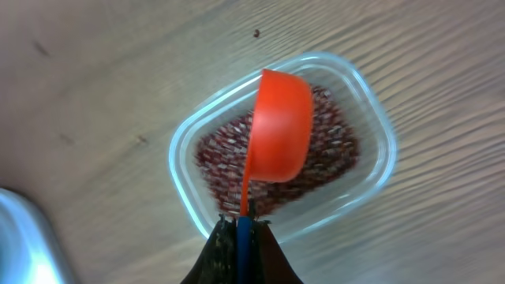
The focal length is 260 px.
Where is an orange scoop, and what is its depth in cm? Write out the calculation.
Location: (279, 136)
Opposite edges: (249, 141), (307, 150)
Size in pixels = √((307 - 249)² + (150 - 141)²) = 59 px
True size ≈ 3.0 cm
Depth = focal length × true size / size in pixels = 260 × 3.0 / 59 = 13.2 cm
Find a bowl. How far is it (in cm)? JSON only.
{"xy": [323, 68], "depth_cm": 19.2}
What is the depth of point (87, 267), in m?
0.277
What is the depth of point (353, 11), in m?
0.253
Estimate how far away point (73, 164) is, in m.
0.281
